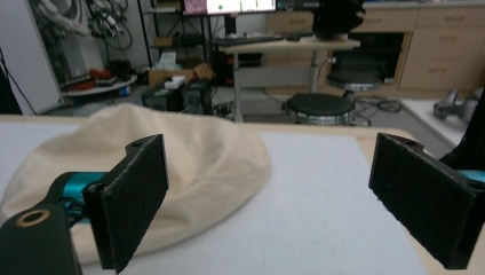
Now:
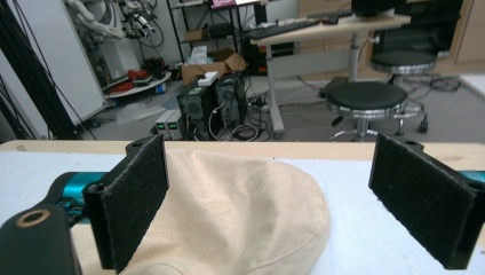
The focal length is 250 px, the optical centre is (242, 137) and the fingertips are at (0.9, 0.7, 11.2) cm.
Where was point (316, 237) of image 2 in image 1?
[256, 173]
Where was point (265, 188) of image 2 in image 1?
[217, 135]
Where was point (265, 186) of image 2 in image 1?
[217, 134]
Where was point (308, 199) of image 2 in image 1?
[252, 147]
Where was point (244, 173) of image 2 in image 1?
[200, 128]
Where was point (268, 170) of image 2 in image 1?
[221, 124]
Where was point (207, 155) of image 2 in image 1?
[168, 115]
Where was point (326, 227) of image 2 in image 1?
[266, 168]
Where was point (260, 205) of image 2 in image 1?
[210, 148]
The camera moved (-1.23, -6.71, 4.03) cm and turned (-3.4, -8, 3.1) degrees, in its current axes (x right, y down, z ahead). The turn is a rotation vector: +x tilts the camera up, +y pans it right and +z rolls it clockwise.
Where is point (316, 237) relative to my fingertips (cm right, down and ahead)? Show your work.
Match in image 1: (256, 173)
Lens distortion: small
With the camera's turn undone = (256, 173) rotated by (3.4, 8, -3.1) degrees = (293, 157)
Shift in y = 157 - 237 = -80 px
Pixels from centre = 157 - 137 = 20 px
Depth = (focal length * move down - pixels from centre * move ahead) / shift = (250 * (-6.71) - 20 * 4.03) / (-80) = (-1677.5 - 80.6) / (-80) = -1758.1 / (-80) = 22.0 cm
Right of the camera = (x - centre x) * depth / focal length = (316 - 242) * 22.0 / 250 = 6.5 cm
Down from the camera = (y - centre y) * depth / focal length = (237 - 137) * 22.0 / 250 = 8.8 cm
From the fingertips = (right, down, depth) - fingertips = (6.5, 8.8, 22.0) - (0.9, 0.7, 11.2) = (5.6, 8.1, 10.8) cm
Between the fingers? no
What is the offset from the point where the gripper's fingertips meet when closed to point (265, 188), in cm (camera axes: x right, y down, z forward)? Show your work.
Match in image 1: (217, 135)
Lens distortion: small
With the camera's turn undone = (217, 135) rotated by (3.4, 8, -3.1) degrees = (251, 121)
Shift in y = 121 - 188 = -67 px
Pixels from centre = 121 - 137 = -16 px
Depth = (focal length * move down - pixels from centre * move ahead) / shift = (250 * (-6.71) - (-16) * 4.03) / (-67) = (-1677.5 - (-64.48)) / (-67) = -1613.02 / (-67) = 24.1 cm
Right of the camera = (x - centre x) * depth / focal length = (265 - 242) * 24.1 / 250 = 2.2 cm
Down from the camera = (y - centre y) * depth / focal length = (188 - 137) * 24.1 / 250 = 4.9 cm
From the fingertips = (right, down, depth) - fingertips = (2.2, 4.9, 24.1) - (0.9, 0.7, 11.2) = (1.3, 4.2, 12.9) cm
Between the fingers? no
